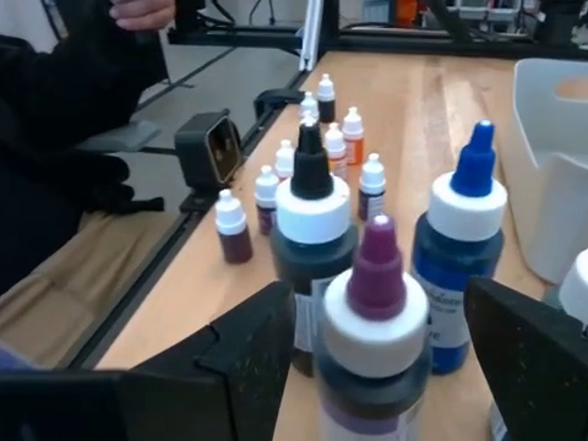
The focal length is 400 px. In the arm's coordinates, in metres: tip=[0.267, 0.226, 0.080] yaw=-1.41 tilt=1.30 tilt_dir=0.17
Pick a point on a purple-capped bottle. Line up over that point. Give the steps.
Purple-capped bottle: at (374, 321)
Where the gripper would land: (382, 289)
Error right in the picture ≈ -0.003 m
Error up in the picture ≈ -0.010 m
Picture right, in the arm's axes = (cos(yaw), sin(yaw)) = (cos(-1.41), sin(-1.41)) = (0.160, -0.987)
Picture up, in the arm's axes = (-sin(yaw), cos(yaw)) = (0.987, 0.160)
Move = error right × picture right + error up × picture up = -0.003 × (0.160, -0.987) + (-0.010) × (0.987, 0.160) = (-0.010, 0.001) m
Goal = tip + move = (0.267, 0.226) + (-0.010, 0.001) = (0.257, 0.227) m
Distance to move = √((-0.010)² + 0.001²) = 0.010 m
Lined up before the move (within 0.02 m)? 0.010 < 0.02, so yes
